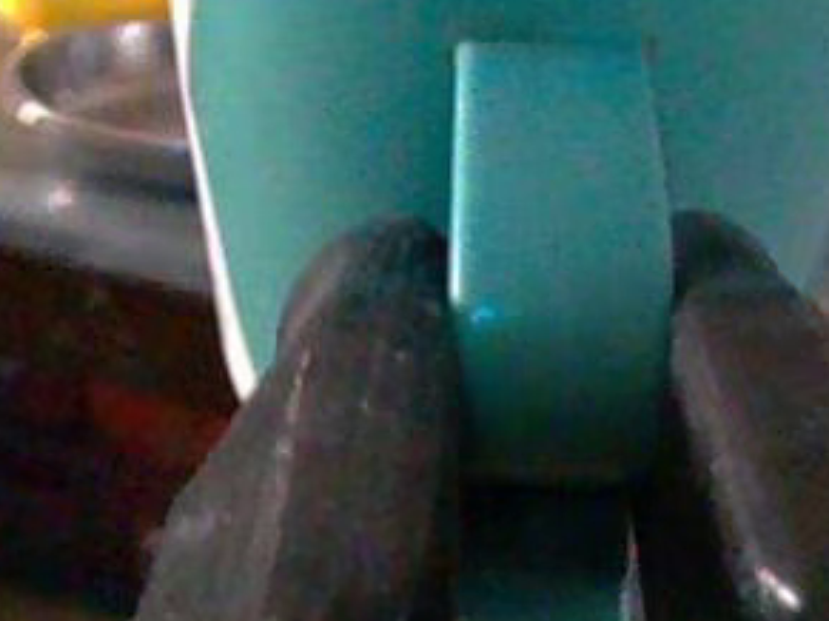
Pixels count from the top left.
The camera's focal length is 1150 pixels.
the handle at [562, 266], width
In centimeters, please.
1.4 cm
Let me know the length of the handle at [562, 266].
Options: 1.5 cm | 3.3 cm
3.3 cm
Estimate how far from the lens the handle at [562, 266] is.
Options: 7.5 cm | 12.1 cm
7.5 cm
